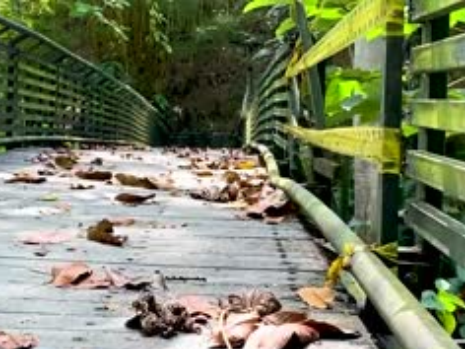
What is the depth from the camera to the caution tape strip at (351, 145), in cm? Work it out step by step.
Edges: (283, 130), (401, 145)
Physical size across the view: about 36.2 cm
Size in the image = sqrt((401 - 283)^2 + (145 - 130)^2) = 119 px
Focal length: about 960 px
Distance from the camera = focal length * physical size / size in the image = 960 * 36.2 / 119 = 292.0 cm
